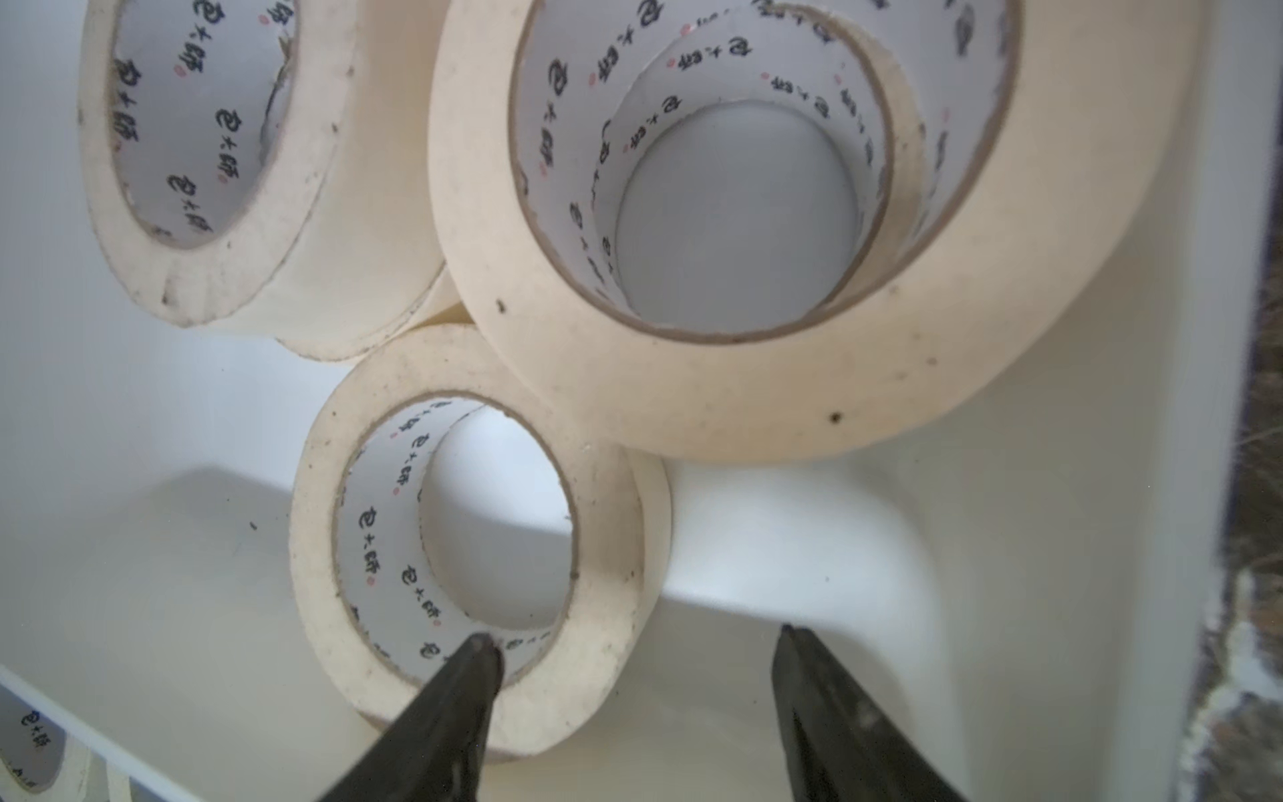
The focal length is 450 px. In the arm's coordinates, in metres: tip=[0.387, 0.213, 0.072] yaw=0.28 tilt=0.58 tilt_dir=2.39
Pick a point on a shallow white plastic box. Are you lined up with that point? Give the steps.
Shallow white plastic box: at (131, 627)
Spot straight below the gripper: (696, 567)
Gap right in the image: about -0.208 m
Gap up in the image: about -0.031 m
Image right, in the arm's axes = (cos(yaw), sin(yaw)) = (cos(0.28), sin(0.28)) = (0.961, 0.276)
Image up, in the arm's axes = (-sin(yaw), cos(yaw)) = (-0.276, 0.961)
Move = gap right * image right + gap up * image up = -0.208 * (0.961, 0.276) + (-0.031) * (-0.276, 0.961) = (-0.191, -0.087) m
New position = tip + move = (0.387, 0.213) + (-0.191, -0.087) = (0.196, 0.126) m
Length of the move = sqrt((-0.191)^2 + (-0.087)^2) = 0.210 m
Lined up (within 0.02 m)? 0.210 >= 0.02, so no
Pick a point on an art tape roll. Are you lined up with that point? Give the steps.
Art tape roll: at (1036, 93)
Spot straight below the gripper: (696, 567)
Gap right in the image: about 0.061 m
Gap up in the image: about 0.088 m
Image right, in the arm's axes = (cos(yaw), sin(yaw)) = (cos(0.28), sin(0.28)) = (0.961, 0.276)
Image up, in the arm's axes = (-sin(yaw), cos(yaw)) = (-0.276, 0.961)
Move = gap right * image right + gap up * image up = 0.061 * (0.961, 0.276) + 0.088 * (-0.276, 0.961) = (0.034, 0.101) m
New position = tip + move = (0.387, 0.213) + (0.034, 0.101) = (0.421, 0.314) m
Length of the move = sqrt(0.034^2 + 0.101^2) = 0.107 m
Lined up (within 0.02 m)? 0.107 >= 0.02, so no
